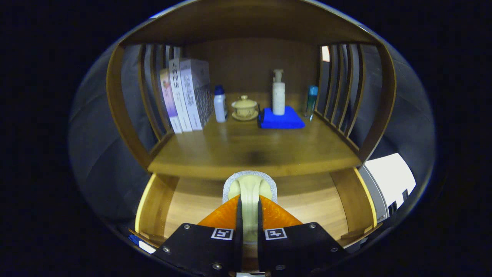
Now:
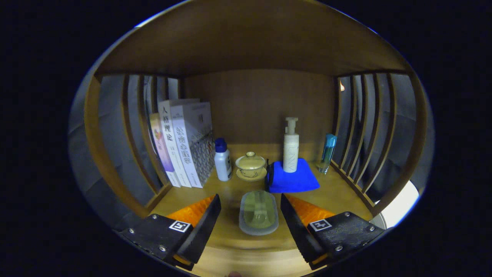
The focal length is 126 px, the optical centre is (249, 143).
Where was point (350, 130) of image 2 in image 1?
[329, 83]
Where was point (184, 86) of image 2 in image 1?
[185, 52]
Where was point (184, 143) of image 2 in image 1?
[189, 87]
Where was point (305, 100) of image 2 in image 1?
[289, 60]
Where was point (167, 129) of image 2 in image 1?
[175, 79]
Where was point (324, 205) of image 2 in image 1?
[312, 142]
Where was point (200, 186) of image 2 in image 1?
[200, 128]
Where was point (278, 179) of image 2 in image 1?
[269, 117]
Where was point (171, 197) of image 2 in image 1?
[173, 144]
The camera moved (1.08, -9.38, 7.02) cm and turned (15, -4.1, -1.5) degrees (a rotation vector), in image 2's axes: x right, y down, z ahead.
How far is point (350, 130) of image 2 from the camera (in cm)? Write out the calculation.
Same point in image 1: (329, 83)
Lens distortion: too large to triangulate
Depth by eye ≈ 27.3 cm
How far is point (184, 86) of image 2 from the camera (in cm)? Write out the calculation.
Same point in image 1: (185, 52)
Lens distortion: too large to triangulate
Depth by eye ≈ 35.2 cm
